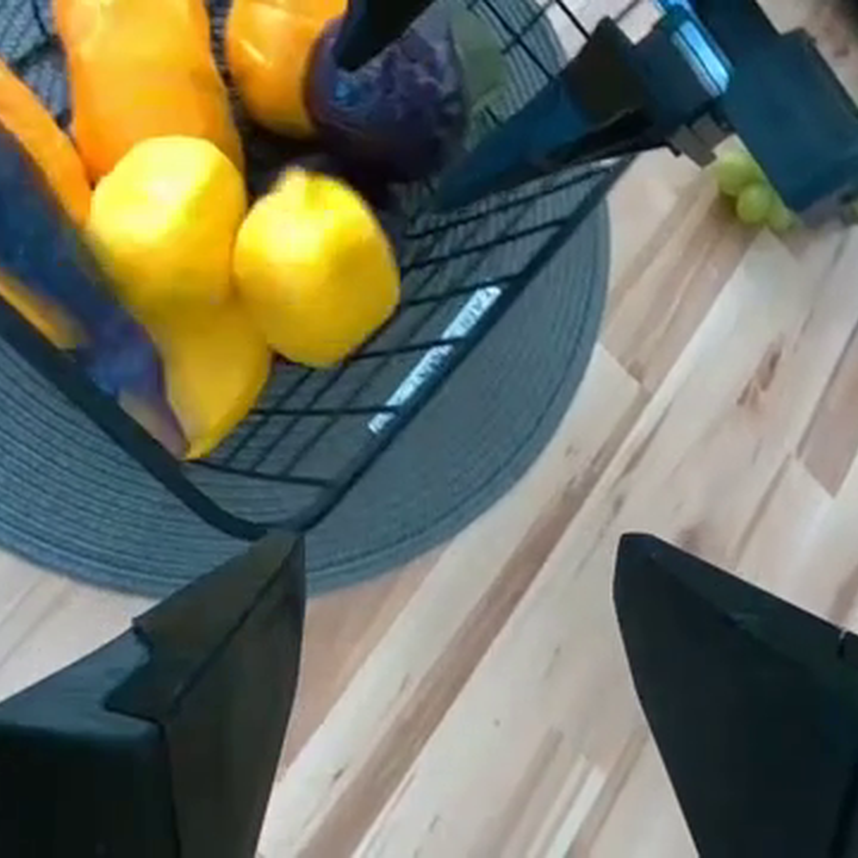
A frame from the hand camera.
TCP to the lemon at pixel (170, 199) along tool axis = 6.0 inches
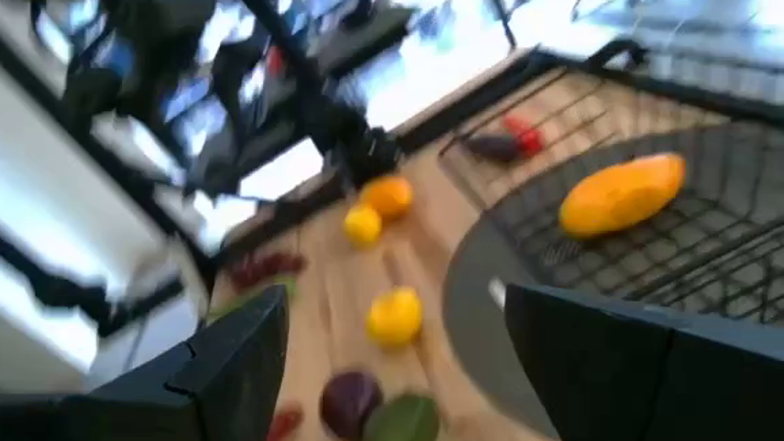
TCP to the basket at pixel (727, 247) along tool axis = 9.0 inches
